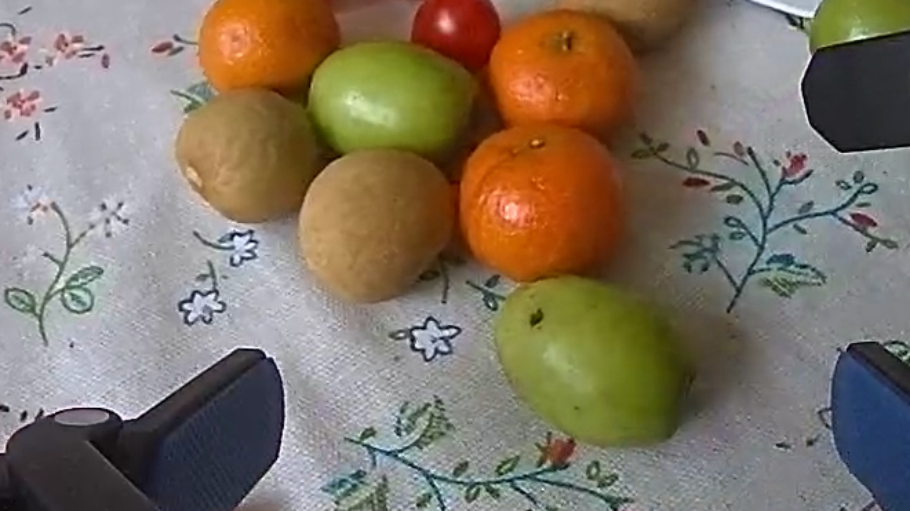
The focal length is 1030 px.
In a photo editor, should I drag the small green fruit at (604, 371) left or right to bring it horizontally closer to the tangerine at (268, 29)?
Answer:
Left
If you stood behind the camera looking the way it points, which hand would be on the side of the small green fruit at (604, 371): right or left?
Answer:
Right
